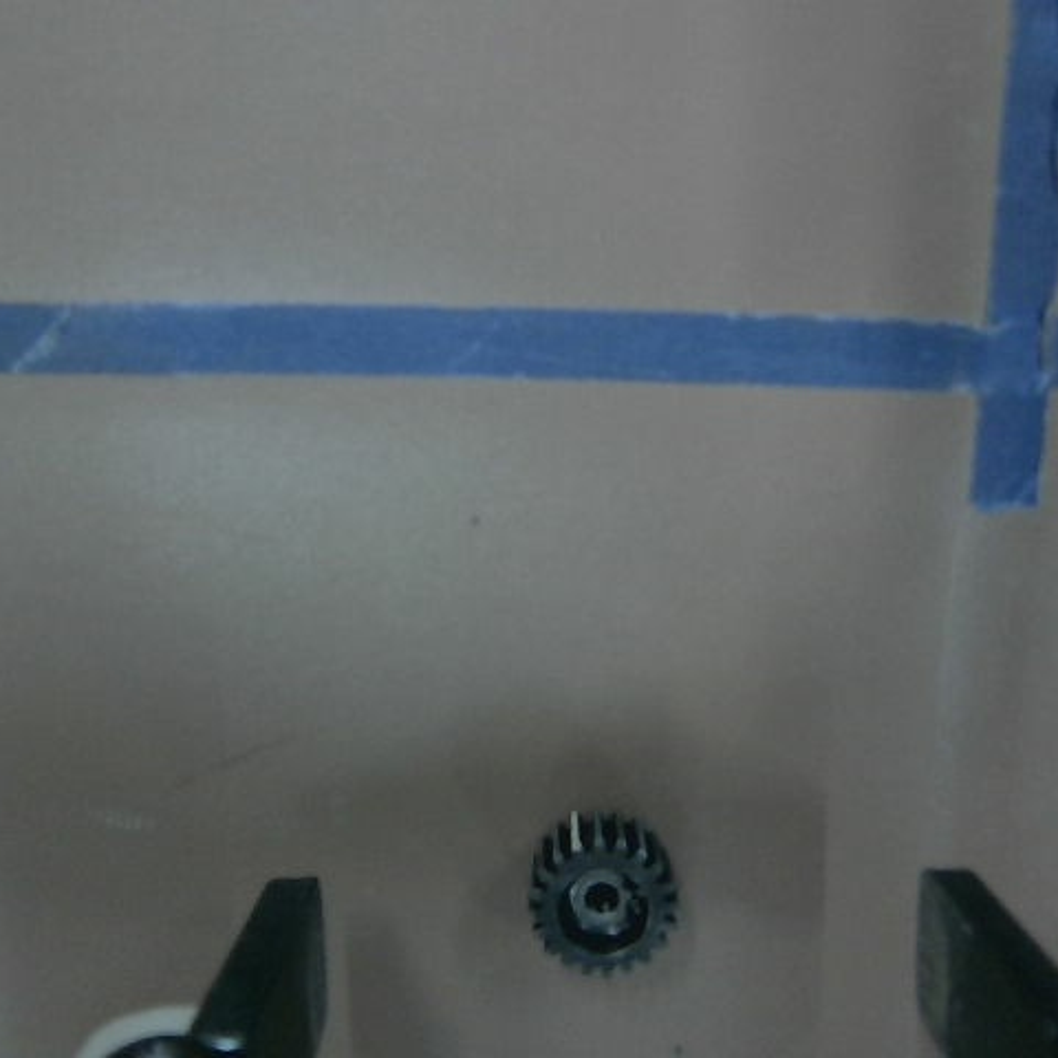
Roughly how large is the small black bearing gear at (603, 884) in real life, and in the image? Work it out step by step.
True size ≈ 2.2 cm
Edge pixels: (599, 970), (608, 814)
Apparent size = sqrt((608 - 599)^2 + (970 - 814)^2) = 156 px
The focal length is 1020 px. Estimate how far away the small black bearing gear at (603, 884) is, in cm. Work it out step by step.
Distance from the camera = focal length * true size / apparent size = 1020 * 2.2 / 156 = 14.4 cm
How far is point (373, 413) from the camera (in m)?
0.15
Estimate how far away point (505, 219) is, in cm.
14.2
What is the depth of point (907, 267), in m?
0.14
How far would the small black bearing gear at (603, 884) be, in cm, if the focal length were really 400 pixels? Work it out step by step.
Distance from the camera = focal length * true size / apparent size = 400 * 2.2 / 156 = 5.6 cm
